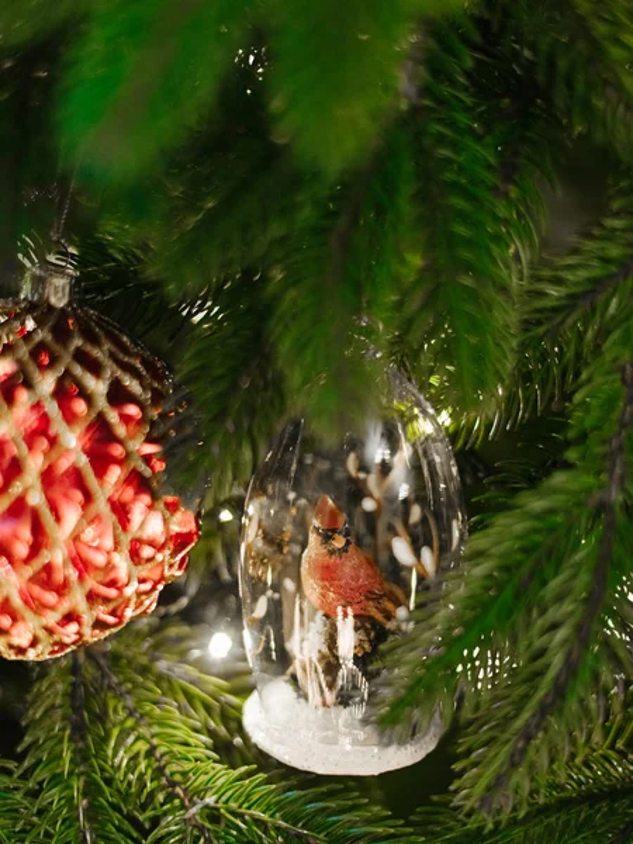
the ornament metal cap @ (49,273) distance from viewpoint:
40.3 centimetres
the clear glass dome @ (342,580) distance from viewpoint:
40.2 centimetres
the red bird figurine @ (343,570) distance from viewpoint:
40.3 centimetres
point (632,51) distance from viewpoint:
34.3 centimetres
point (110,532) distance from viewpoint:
38.8 centimetres
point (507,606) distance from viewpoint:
30.5 centimetres
